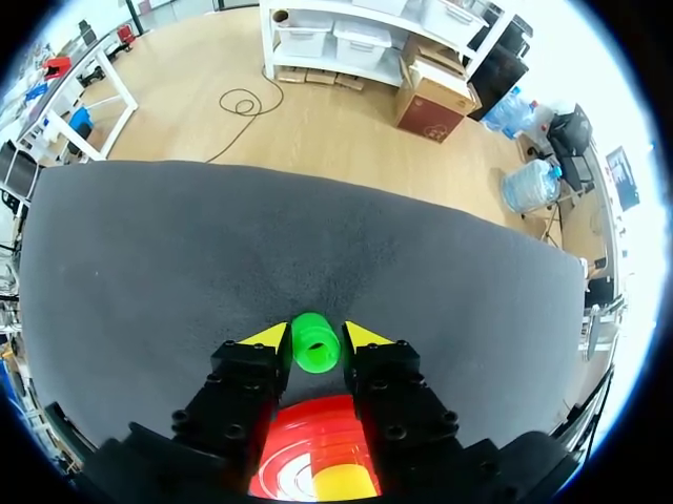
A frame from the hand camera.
Query: How distant is the green cylinder at (315,342) from pixel (364,131)?
Options: 4477 millimetres | 610 millimetres | 1186 millimetres | 2304 millimetres
Result: 1186 millimetres
Query: The green cylinder at (315,342) — depth?
Options: 95 millimetres | 49 millimetres
Result: 95 millimetres
Query: What's the depth to pixel (487,150)?
Options: 1162 millimetres | 543 millimetres
Result: 1162 millimetres
Query: How much deeper does pixel (353,98) sit in the image than pixel (284,245)?
Options: 638 millimetres | 945 millimetres
Result: 945 millimetres
